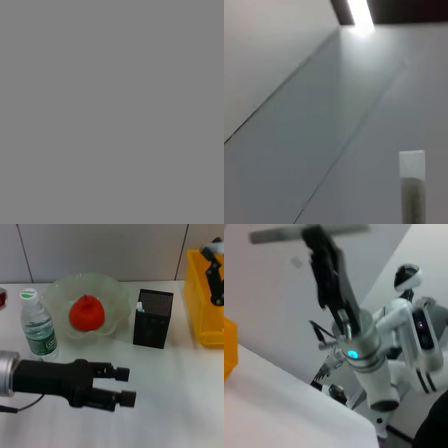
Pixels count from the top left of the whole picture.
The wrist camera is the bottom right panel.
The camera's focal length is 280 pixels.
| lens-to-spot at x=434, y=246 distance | 2.39 m |
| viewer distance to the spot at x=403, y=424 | 2.65 m |
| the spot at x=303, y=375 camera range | 0.81 m |
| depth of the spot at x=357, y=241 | 0.74 m |
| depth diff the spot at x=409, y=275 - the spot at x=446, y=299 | -0.50 m |
